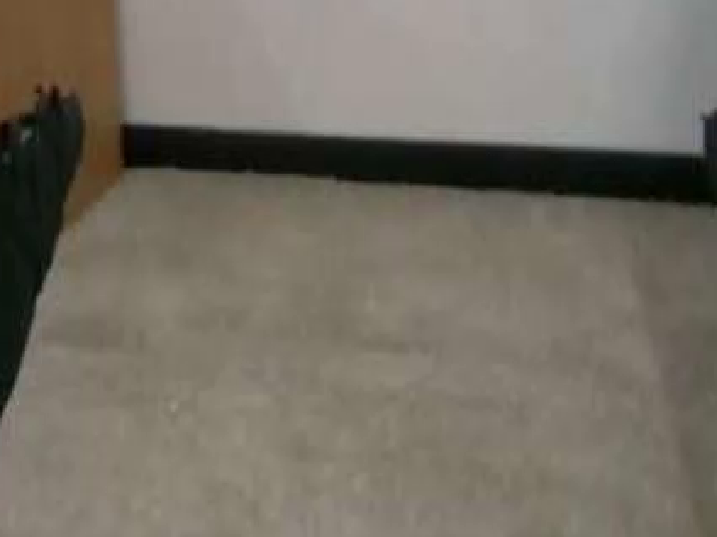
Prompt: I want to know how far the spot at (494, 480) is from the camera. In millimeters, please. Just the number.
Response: 659

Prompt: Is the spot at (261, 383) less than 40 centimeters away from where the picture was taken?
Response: No

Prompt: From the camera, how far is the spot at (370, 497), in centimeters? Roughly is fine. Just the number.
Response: 64

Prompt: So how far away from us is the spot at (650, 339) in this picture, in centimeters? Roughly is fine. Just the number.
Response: 82

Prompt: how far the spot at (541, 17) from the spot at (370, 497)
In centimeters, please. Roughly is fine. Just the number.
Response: 58

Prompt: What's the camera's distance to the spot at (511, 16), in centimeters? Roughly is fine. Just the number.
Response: 104

